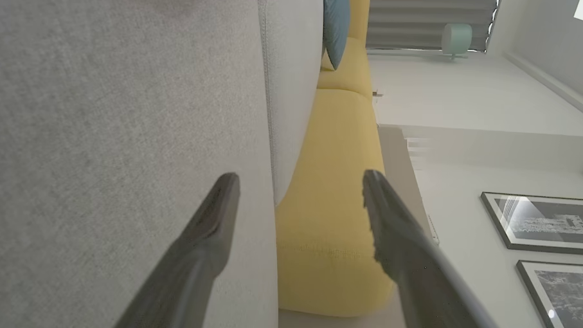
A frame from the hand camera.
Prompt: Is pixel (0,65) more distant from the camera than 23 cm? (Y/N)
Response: N

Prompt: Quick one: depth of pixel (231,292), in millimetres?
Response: 315 mm

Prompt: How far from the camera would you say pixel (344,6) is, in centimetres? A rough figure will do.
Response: 172 cm

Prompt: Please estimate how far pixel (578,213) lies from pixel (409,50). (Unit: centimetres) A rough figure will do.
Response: 248 cm

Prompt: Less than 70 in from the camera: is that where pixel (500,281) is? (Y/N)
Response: Y

